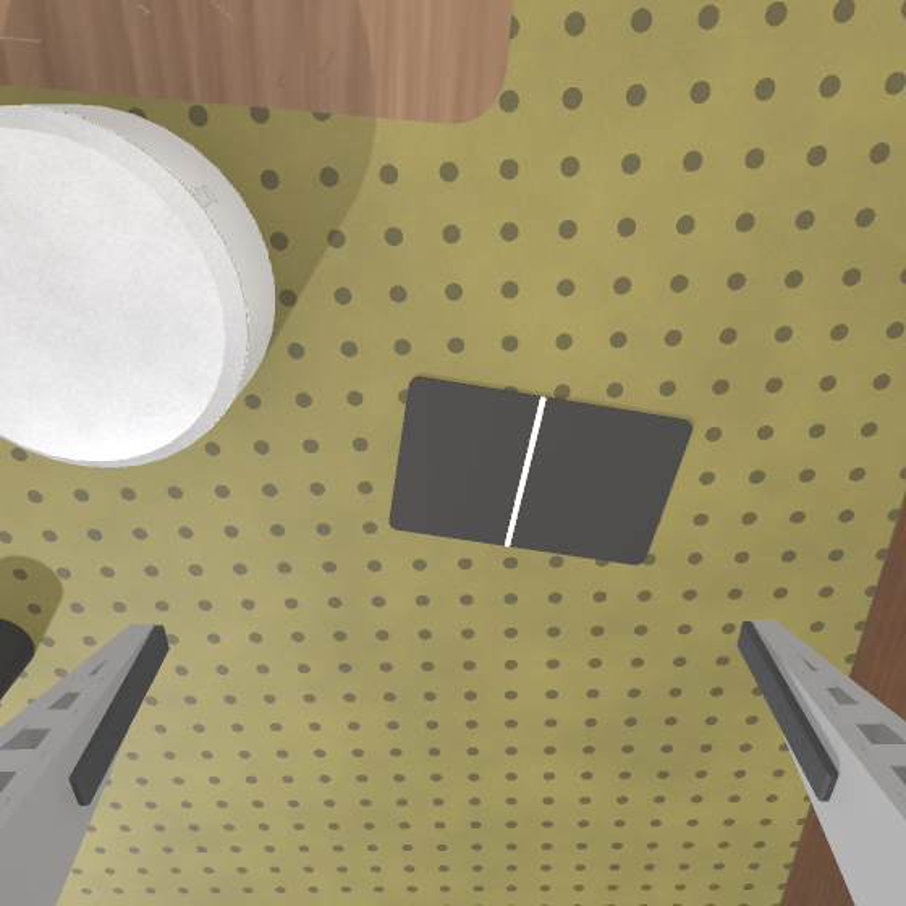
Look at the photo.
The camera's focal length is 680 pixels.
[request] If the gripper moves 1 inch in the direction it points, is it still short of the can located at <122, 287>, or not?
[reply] yes
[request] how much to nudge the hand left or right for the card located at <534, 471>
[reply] right: 1 inch
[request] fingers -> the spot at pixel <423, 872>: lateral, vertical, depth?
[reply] left: 1 inch / down: 9 inches / forward: 4 inches
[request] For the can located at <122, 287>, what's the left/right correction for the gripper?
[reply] left: 3 inches
